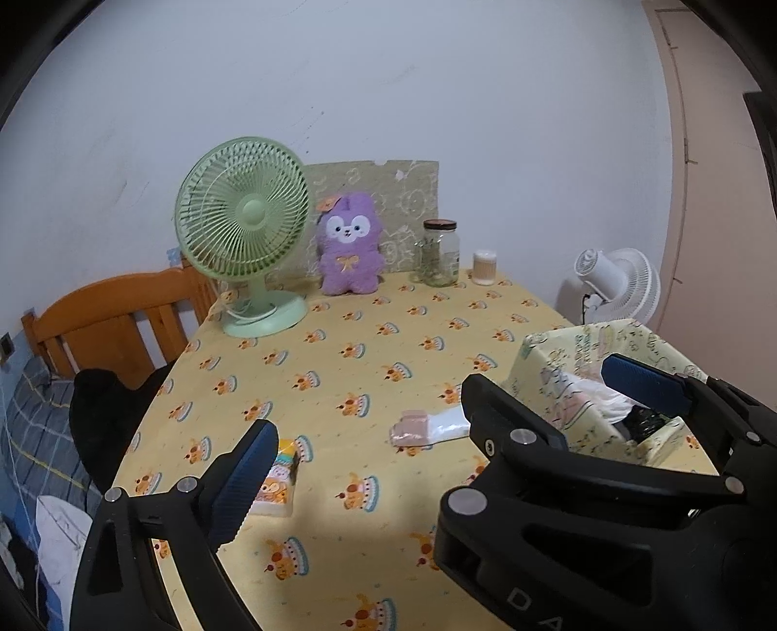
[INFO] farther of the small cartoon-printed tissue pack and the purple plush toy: The purple plush toy.
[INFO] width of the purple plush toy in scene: 12.8 centimetres.
